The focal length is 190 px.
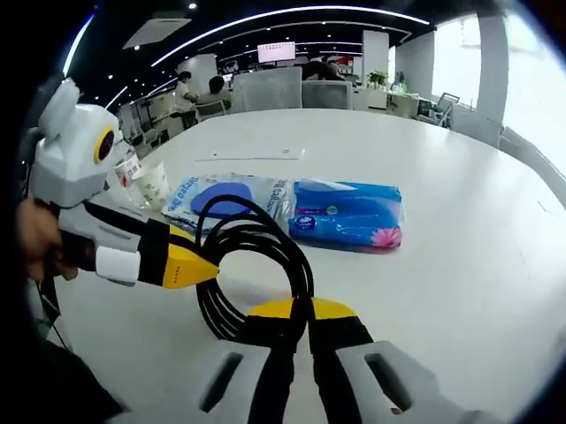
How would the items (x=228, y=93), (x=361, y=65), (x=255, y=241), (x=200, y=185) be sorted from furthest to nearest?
(x=361, y=65) > (x=228, y=93) > (x=200, y=185) > (x=255, y=241)

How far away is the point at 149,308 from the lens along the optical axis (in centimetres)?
15.5

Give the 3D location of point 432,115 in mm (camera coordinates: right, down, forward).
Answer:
(1806, -1358, 1767)

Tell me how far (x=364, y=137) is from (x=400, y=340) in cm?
51.6

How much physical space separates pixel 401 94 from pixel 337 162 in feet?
10.055

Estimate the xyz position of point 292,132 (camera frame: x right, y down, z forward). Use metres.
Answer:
(-0.020, -0.264, 0.549)

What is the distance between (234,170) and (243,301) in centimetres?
29.4

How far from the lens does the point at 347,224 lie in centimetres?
21.0

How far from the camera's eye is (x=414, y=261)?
0.628 feet

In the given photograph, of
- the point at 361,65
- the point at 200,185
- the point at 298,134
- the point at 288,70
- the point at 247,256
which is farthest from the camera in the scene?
the point at 361,65

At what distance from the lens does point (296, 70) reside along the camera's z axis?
0.901 m

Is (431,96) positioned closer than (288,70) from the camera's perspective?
No

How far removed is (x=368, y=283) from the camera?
18.0cm

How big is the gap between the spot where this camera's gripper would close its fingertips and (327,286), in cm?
5.9

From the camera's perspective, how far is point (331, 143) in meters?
0.455

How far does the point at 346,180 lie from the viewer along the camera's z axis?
1.062 ft

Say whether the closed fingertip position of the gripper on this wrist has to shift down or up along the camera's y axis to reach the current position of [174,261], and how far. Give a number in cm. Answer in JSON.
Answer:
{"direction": "up", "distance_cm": 2.5}

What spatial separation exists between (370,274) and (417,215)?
0.137m

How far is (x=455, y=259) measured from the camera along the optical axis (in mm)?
182

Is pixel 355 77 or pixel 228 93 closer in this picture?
pixel 228 93

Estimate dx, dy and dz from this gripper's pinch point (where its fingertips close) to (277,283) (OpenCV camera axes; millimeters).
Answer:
(-34, 15, 60)

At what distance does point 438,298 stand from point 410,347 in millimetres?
67

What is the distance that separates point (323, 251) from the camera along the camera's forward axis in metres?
0.215

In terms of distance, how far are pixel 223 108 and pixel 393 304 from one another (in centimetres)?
294.0

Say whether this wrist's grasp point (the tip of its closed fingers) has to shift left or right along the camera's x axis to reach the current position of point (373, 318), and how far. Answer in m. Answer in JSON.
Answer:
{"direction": "right", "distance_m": 0.061}

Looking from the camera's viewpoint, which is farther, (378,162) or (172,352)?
(378,162)

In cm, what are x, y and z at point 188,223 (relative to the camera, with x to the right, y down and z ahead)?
(-16.8, 1.1, 25.2)
